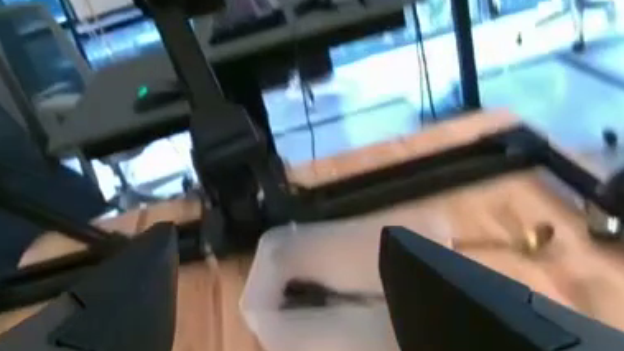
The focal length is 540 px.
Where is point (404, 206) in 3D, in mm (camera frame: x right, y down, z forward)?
(109, 37, 674)

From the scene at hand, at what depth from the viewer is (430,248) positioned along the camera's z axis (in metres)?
0.096

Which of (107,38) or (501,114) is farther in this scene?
(107,38)

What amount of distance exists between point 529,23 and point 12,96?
3.017m

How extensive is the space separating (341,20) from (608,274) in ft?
2.099

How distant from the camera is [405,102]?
2.982 m

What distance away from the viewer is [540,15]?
3.417 meters

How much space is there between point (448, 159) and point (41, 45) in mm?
1784

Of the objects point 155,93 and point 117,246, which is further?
point 155,93

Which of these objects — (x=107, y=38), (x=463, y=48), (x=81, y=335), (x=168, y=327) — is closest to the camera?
(x=81, y=335)

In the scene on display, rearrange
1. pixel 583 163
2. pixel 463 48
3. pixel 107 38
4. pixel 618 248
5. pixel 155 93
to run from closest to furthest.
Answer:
pixel 618 248, pixel 583 163, pixel 155 93, pixel 463 48, pixel 107 38

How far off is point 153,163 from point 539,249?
2403mm

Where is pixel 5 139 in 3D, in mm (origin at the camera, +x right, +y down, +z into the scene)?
(-1167, -136, 1894)

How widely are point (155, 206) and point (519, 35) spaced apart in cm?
314.0

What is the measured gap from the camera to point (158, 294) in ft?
0.270

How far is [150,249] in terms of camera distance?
87 mm

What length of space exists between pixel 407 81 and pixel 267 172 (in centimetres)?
268.6

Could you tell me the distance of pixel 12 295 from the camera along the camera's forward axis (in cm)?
65.5

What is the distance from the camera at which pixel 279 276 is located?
572mm

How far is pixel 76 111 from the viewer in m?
1.177

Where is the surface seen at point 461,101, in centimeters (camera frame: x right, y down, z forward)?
(74.2, -37.8, 280.7)

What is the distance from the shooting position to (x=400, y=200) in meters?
0.682

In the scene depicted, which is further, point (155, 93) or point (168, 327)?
point (155, 93)
